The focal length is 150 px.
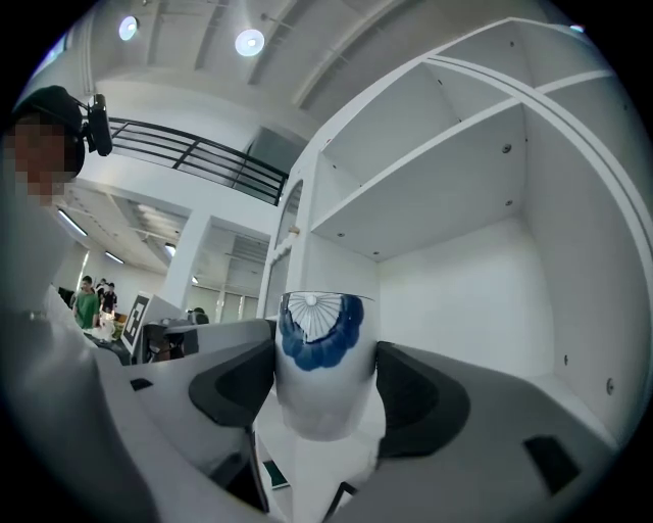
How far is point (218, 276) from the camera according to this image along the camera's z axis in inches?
145.03

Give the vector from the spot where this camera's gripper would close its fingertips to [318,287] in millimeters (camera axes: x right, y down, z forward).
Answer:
(-8, -3, 192)

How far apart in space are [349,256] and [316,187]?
7.88 inches

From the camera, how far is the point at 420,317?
31.2cm

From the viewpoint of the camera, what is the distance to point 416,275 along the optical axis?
0.35 meters

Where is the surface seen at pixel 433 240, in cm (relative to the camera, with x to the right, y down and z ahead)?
(24.6, -5.0, 31.3)

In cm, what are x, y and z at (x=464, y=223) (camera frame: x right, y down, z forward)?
(27.6, -7.8, 24.1)

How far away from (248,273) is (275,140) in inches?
130.78

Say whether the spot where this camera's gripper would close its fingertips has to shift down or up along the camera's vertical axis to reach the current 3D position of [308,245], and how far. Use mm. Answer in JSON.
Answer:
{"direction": "up", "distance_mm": 87}

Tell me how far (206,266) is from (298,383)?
167.95 inches

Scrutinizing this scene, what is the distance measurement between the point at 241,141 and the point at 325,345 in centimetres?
351.8

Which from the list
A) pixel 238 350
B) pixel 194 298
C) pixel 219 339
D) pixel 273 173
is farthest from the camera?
pixel 194 298

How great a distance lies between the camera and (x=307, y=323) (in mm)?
75

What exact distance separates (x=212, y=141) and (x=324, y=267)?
3.01 metres

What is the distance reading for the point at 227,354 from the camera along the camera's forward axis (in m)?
0.06

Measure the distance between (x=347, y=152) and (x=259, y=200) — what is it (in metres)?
1.77

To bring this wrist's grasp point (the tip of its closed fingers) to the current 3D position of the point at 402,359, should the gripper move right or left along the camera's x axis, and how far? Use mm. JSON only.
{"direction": "right", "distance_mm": 43}

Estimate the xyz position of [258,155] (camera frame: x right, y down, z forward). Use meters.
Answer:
(-1.399, -2.186, 2.641)

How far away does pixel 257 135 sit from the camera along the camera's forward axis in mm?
2543

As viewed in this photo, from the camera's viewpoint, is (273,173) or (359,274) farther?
(273,173)

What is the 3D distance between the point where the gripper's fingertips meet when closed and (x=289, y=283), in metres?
0.22

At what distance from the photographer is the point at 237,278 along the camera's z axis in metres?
4.05

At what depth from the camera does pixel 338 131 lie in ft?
1.27

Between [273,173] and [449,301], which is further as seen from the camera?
[273,173]

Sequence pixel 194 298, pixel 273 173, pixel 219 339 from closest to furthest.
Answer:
pixel 219 339 < pixel 273 173 < pixel 194 298

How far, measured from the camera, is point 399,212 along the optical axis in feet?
0.82

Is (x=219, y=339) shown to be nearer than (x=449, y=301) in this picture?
Yes
